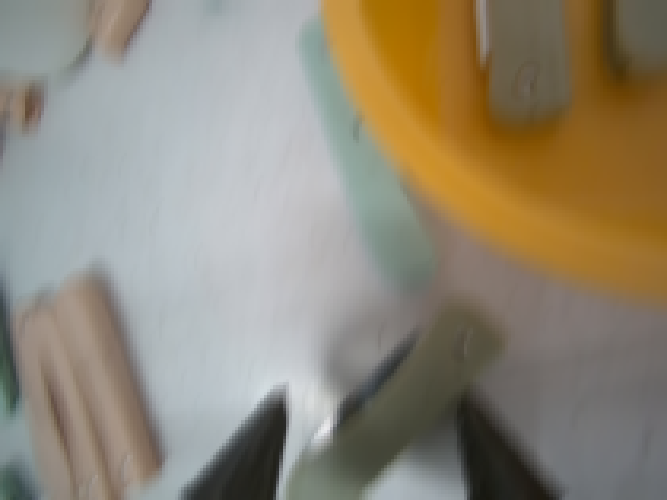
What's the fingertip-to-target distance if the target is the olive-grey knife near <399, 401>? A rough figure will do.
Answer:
Around 1 centimetre
